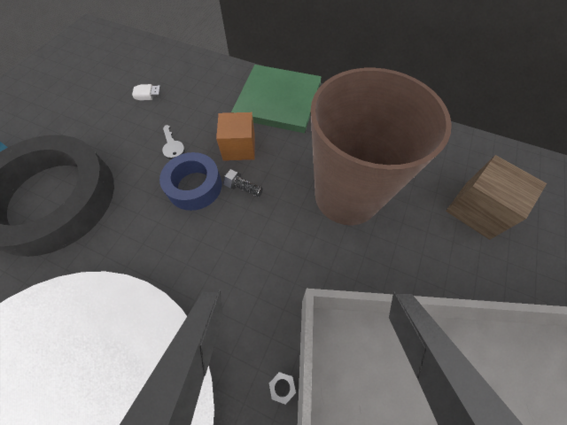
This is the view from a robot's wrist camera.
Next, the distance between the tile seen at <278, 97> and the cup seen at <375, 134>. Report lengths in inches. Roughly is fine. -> 5 in
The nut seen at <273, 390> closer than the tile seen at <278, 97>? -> yes
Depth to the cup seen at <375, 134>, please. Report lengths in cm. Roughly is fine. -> 23 cm
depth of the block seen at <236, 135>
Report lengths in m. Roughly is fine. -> 0.26 m
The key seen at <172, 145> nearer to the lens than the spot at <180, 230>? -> no
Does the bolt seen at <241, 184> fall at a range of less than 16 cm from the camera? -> no
